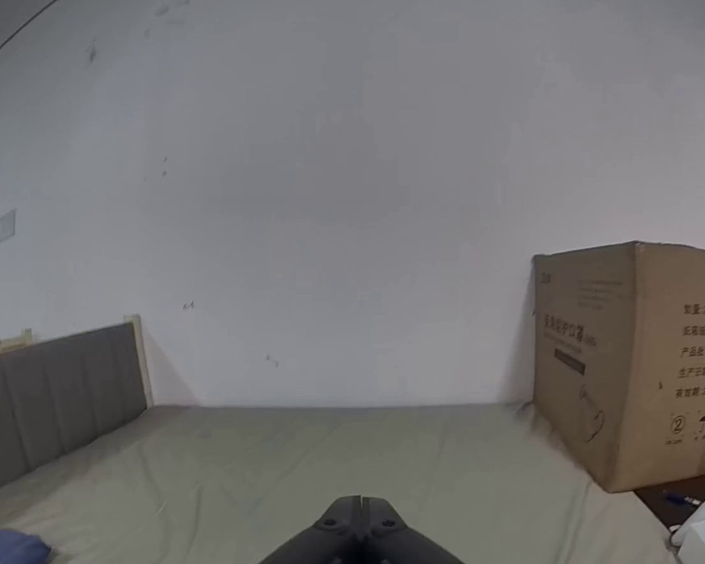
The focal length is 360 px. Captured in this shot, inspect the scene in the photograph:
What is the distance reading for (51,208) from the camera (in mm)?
1451

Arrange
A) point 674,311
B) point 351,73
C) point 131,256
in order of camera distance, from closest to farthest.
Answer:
point 674,311, point 351,73, point 131,256

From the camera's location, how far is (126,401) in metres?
1.175

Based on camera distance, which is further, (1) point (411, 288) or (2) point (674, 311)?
(1) point (411, 288)

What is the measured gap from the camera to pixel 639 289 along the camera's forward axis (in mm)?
526

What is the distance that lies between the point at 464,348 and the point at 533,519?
0.706 meters

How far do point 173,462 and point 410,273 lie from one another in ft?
3.033

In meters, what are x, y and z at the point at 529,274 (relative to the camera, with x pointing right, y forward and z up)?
(0.595, 1.139, 0.042)

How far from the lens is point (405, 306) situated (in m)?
1.206

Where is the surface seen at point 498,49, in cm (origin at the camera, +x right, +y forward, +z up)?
(52.8, 113.5, 89.5)

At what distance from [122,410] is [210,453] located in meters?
0.566

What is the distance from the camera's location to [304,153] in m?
1.254

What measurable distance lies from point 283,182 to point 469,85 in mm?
748

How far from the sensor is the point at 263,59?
1276 mm

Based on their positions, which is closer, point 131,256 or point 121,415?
point 121,415

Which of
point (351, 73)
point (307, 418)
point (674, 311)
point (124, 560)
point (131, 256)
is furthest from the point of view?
point (131, 256)

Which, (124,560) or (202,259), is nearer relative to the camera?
(124,560)

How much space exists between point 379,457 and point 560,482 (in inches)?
17.03

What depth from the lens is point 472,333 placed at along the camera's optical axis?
1170mm

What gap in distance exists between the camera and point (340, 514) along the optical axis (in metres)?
0.086

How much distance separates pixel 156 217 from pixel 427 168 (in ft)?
3.469

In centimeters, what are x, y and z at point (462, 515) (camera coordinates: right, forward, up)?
(20.3, 54.1, -41.5)

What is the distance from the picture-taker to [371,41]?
1.211 metres
